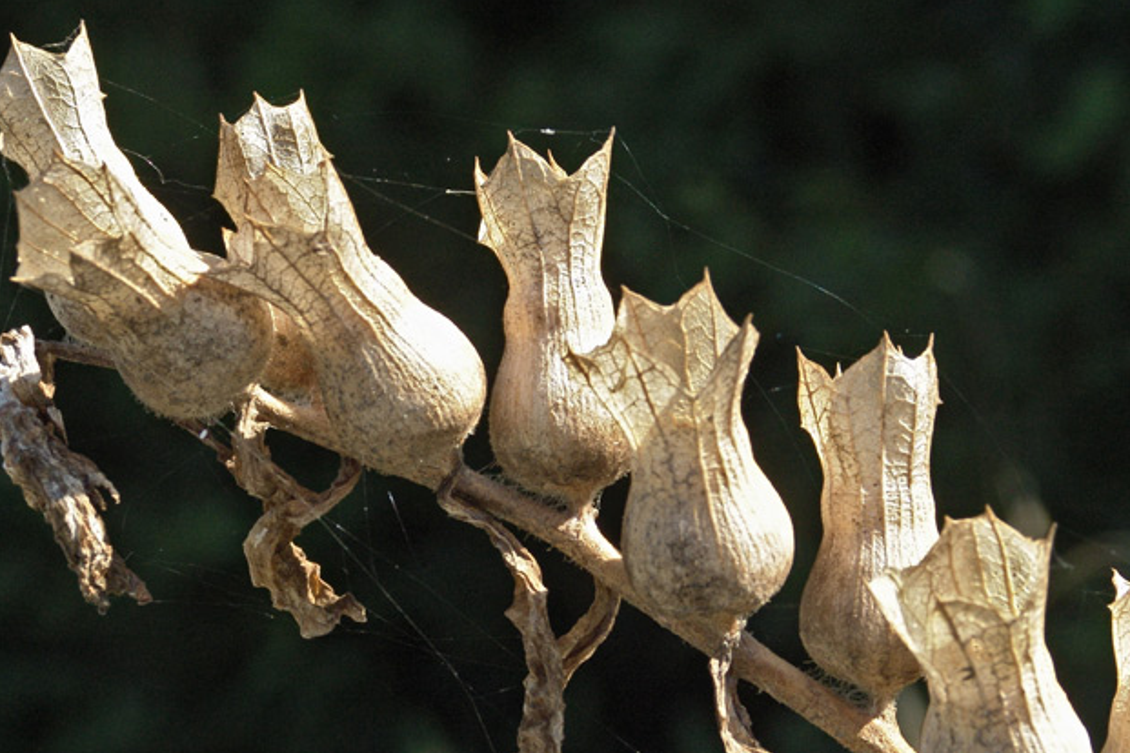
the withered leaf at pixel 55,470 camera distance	14 cm
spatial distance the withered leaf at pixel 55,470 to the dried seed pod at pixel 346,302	2 cm
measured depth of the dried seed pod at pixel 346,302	14 cm
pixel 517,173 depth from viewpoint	15 cm
